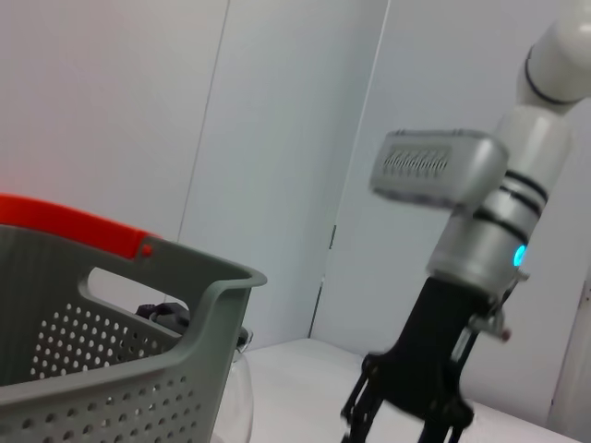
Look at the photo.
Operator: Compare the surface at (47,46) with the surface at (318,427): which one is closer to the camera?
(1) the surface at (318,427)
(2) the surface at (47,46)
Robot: 2
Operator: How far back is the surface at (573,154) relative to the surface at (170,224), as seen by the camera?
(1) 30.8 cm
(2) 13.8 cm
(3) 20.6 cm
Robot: 3
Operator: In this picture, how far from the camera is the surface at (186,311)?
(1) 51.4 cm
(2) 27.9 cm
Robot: 1
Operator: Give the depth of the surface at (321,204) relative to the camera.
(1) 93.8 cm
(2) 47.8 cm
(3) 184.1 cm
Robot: 1
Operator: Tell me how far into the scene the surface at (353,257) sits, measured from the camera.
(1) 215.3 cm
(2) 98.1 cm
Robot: 2
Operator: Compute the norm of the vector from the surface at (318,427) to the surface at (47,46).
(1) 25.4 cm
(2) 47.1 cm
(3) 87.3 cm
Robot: 2
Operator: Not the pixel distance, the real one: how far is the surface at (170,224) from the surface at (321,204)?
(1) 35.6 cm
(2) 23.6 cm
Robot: 1
